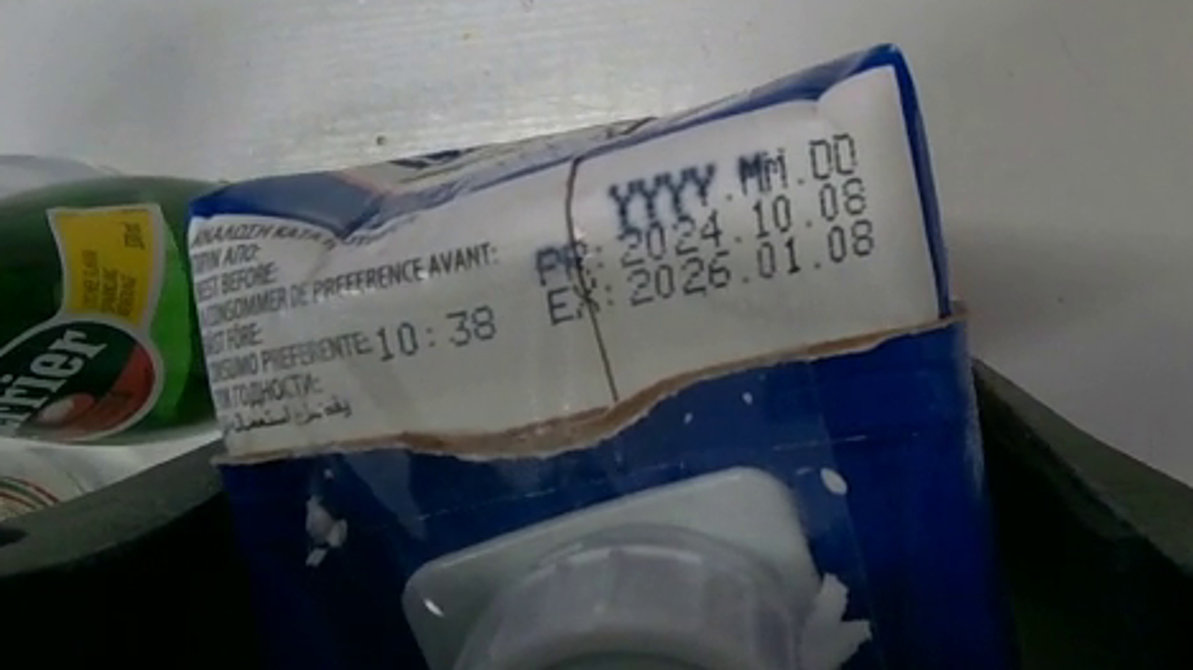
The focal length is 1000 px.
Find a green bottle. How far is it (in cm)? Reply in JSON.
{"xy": [62, 337], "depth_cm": 19.5}
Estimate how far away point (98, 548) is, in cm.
7.4
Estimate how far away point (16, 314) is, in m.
0.188
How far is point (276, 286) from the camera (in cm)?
8.3
